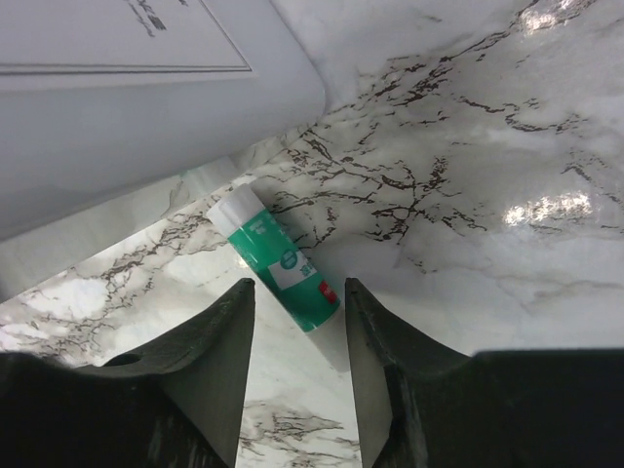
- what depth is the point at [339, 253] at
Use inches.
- 6.0 in.
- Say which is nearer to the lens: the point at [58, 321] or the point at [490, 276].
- The point at [490, 276].
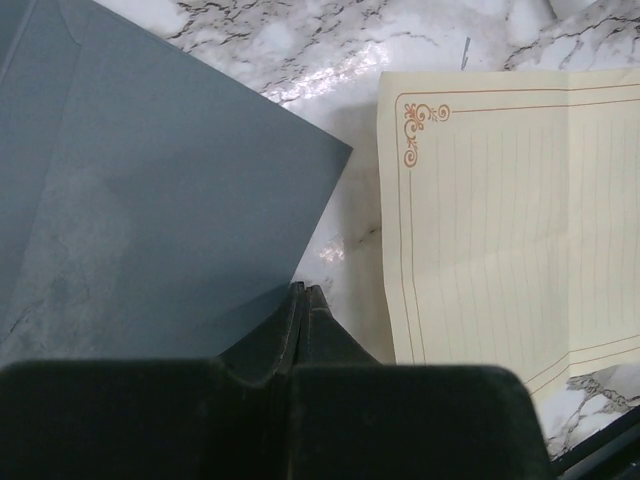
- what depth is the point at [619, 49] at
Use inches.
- 6.8 in.
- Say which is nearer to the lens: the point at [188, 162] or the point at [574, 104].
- The point at [188, 162].
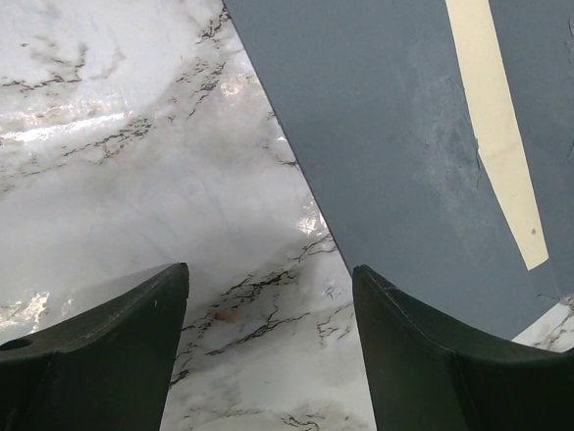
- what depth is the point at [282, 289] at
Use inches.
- 6.6 in.
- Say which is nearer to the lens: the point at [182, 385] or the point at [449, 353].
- The point at [449, 353].
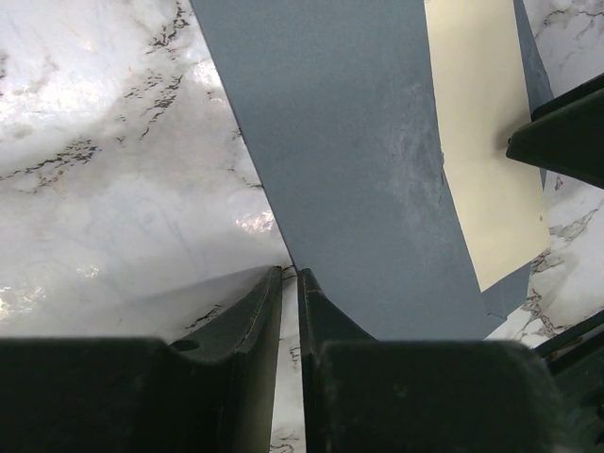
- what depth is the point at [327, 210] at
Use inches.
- 6.1 in.
